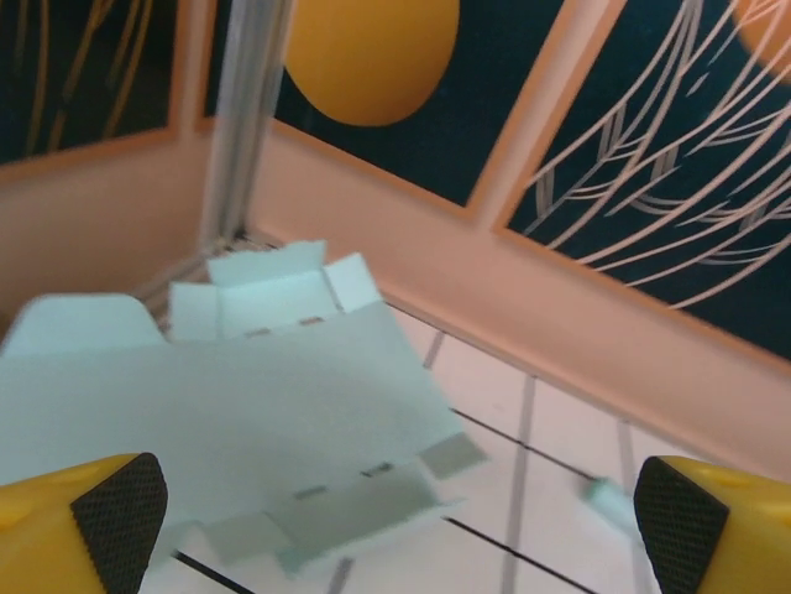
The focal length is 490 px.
If I wanted my jaws lined up with the pale blue blank near [247, 408], how far would I slide sideways (cm)? Reply in plain English. Looks like 10.3 cm to the left.
Distance of the pale blue blank near [247, 408] from the lens (cm)? Reply in plain English. It's 33.5 cm away.
